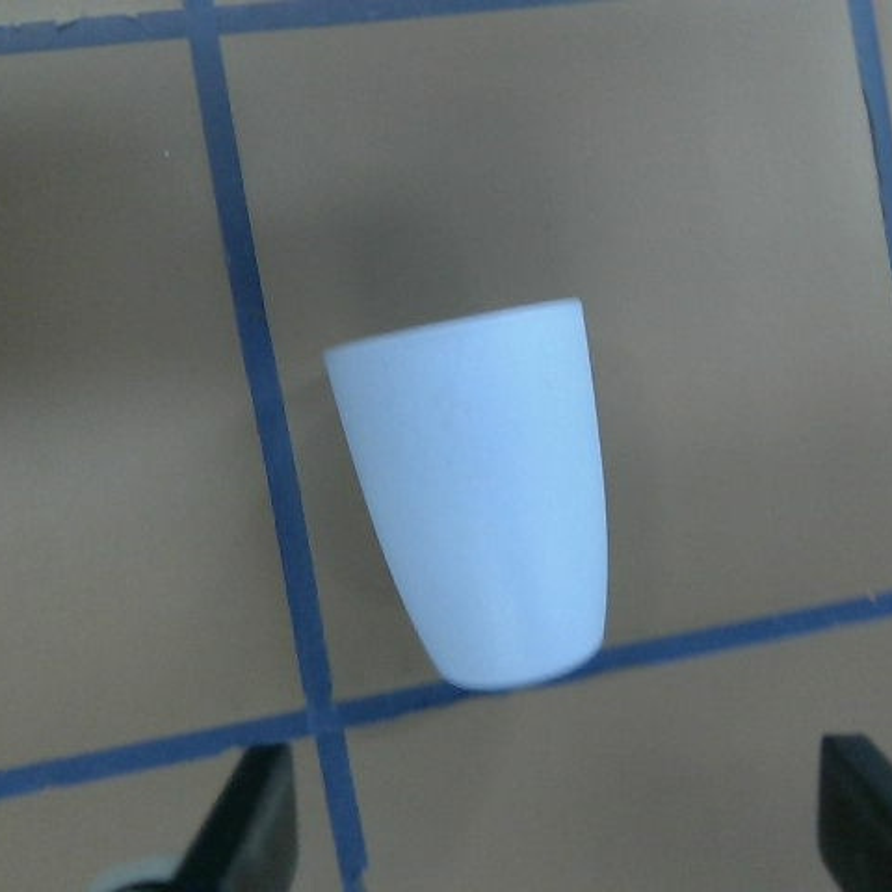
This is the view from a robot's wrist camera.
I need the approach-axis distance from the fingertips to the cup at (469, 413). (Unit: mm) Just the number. 79
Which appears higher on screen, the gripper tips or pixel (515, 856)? the gripper tips
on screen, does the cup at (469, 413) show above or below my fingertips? above
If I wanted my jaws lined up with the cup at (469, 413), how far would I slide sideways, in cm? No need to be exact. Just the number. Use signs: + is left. 2
